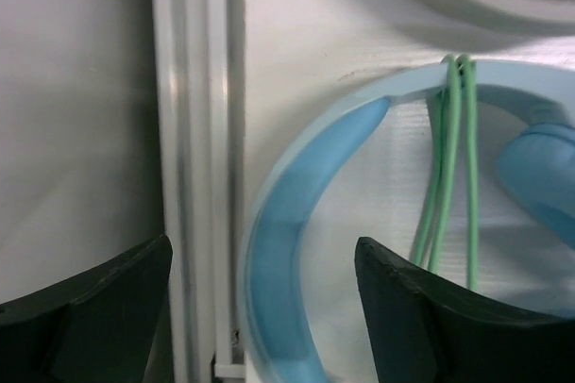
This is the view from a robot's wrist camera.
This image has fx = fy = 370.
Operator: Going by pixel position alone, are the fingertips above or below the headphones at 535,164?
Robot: below
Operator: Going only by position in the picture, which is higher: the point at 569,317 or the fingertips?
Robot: the fingertips
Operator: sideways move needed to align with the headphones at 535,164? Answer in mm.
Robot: 106 mm right
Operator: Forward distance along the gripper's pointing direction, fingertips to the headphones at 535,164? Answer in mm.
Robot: 17 mm
